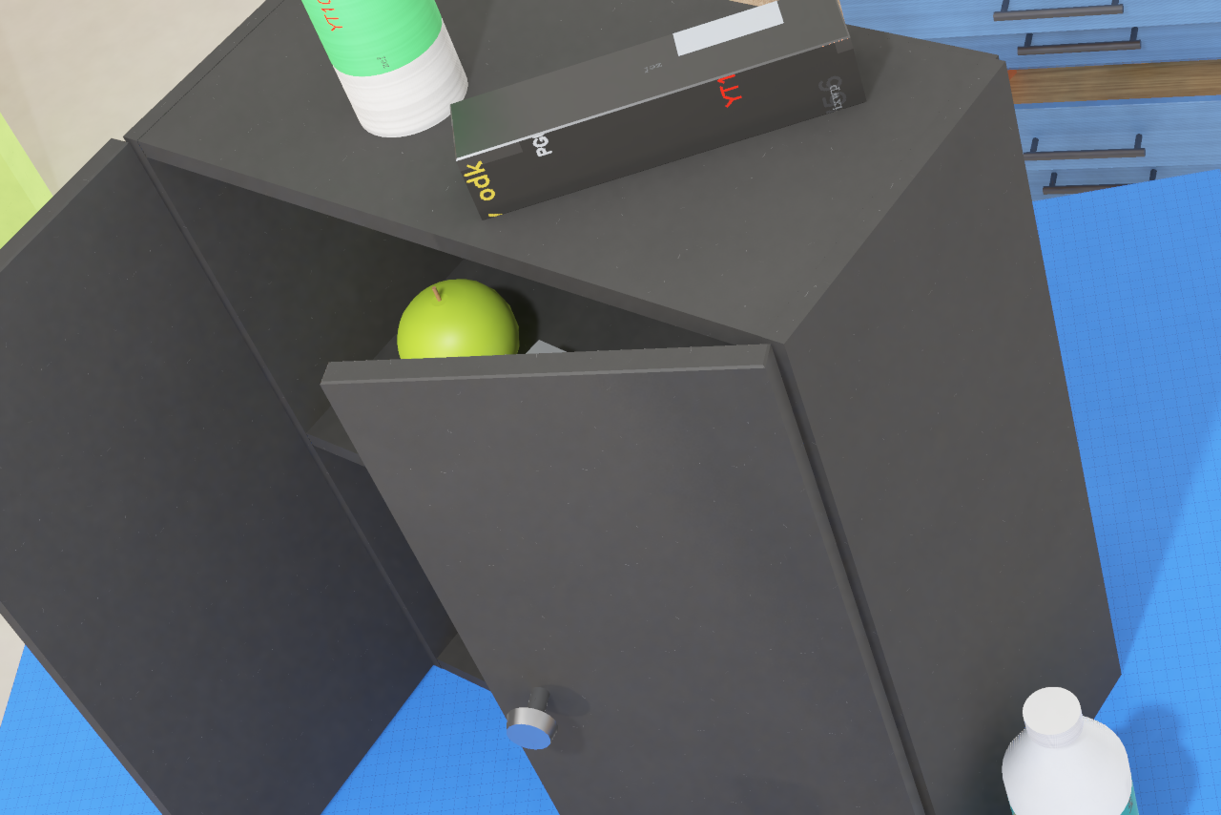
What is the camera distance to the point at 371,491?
4.464 ft

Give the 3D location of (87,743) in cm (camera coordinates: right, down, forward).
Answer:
(-37.9, 24.4, 151.9)

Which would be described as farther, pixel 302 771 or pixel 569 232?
pixel 302 771

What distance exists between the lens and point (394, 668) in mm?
1438

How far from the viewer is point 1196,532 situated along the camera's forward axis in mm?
1369

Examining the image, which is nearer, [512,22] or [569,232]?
[569,232]

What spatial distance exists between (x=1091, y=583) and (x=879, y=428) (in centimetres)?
31.6

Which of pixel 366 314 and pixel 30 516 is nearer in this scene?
pixel 30 516

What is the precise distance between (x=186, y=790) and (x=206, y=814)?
2.9 cm

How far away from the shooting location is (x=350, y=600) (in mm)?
1381

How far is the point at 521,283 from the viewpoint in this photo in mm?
1335

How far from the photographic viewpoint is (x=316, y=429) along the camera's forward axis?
129.7cm

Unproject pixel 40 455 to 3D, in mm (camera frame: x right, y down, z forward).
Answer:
(-309, 26, 1138)

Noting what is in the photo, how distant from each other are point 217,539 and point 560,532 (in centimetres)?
34.0

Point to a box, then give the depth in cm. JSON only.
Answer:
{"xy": [654, 103], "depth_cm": 96.4}

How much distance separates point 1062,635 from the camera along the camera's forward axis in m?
1.217

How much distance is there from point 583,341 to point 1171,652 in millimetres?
417

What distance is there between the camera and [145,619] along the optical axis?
4.046 ft
